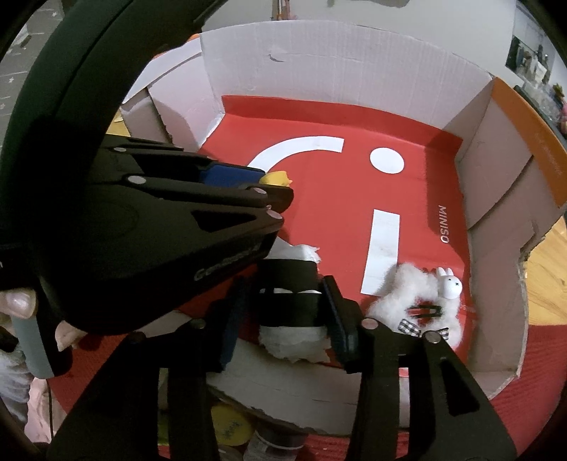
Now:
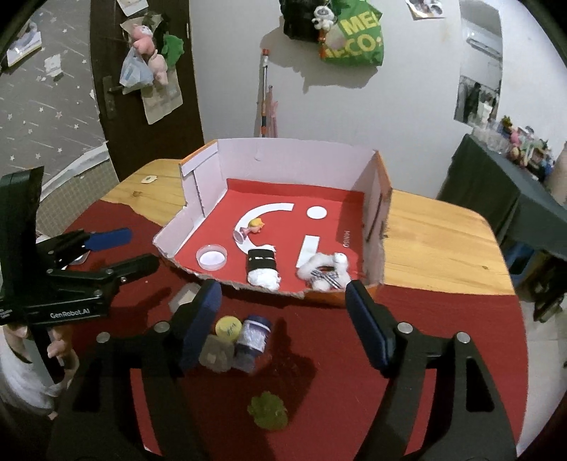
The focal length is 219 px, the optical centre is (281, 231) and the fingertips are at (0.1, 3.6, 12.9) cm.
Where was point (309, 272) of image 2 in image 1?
[396, 325]
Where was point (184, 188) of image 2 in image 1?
[129, 121]
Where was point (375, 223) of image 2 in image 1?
[498, 210]
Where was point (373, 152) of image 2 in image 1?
[489, 77]
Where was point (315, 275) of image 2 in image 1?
[408, 334]
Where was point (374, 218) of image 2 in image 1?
[496, 199]
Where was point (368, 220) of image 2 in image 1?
[474, 193]
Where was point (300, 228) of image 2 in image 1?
[362, 192]
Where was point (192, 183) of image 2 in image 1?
[150, 112]
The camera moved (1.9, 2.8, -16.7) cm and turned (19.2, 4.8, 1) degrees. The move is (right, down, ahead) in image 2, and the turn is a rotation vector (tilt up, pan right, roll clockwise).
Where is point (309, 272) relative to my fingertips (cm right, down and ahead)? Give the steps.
Same point in image 1: (396, 325)
Lens distortion: noticeable, but triangulation still works here
Corrected for the turn = (396, 325) rotated by (-19.2, -4.8, -1) degrees = (400, 421)
Parallax in y = 421 - 272 = 149 px
Pixels from centre = 421 - 231 = 190 px
Depth = (focal length * move down - pixels from centre * move ahead) / parallax = (219 * 2.8 - 190 * (-16.7)) / 149 = (613.2 - (-3173)) / 149 = 3786.2 / 149 = 25.4 cm
Right of the camera = (x - centre x) * depth / focal length = (309 - 281) * 25.4 / 219 = 3.2 cm
Down from the camera = (y - centre y) * depth / focal length = (272 - 231) * 25.4 / 219 = 4.8 cm
Offset = (right, down, depth) - fingertips = (3.2, 4.8, 25.4) - (0.1, 3.6, 12.9) = (3.1, 1.2, 12.5) cm
Is that point where the fingertips would close? no
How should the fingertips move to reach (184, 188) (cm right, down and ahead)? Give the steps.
Same point in image 1: (129, 121)
Lens distortion: too large to triangulate
Estimated depth ≈ 29.6 cm
Right of the camera ≈ -14.4 cm
Down from the camera ≈ -6.4 cm
Offset = (right, down, depth) - fingertips = (-14.4, -6.4, 29.6) - (0.1, 3.6, 12.9) = (-14.5, -10.0, 16.7) cm
Is that point where the fingertips would close? no
